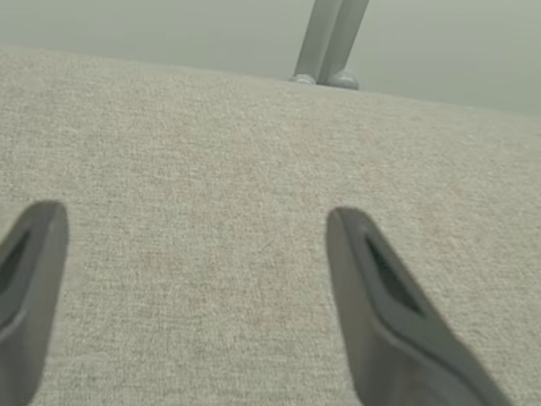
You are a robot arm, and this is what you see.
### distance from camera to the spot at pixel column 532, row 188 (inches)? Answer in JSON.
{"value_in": 14.5}

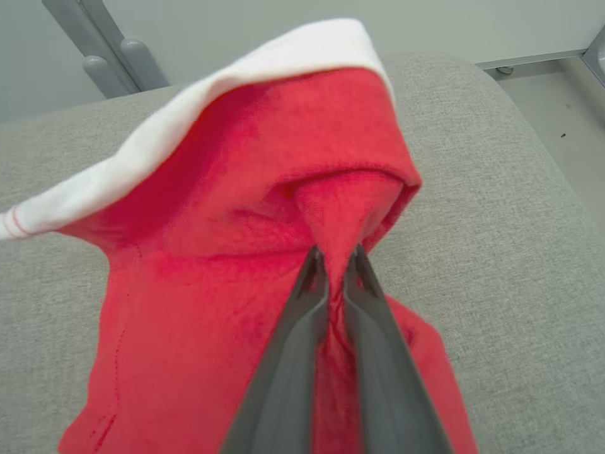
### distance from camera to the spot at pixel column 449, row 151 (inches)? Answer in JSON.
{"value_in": 8.1}

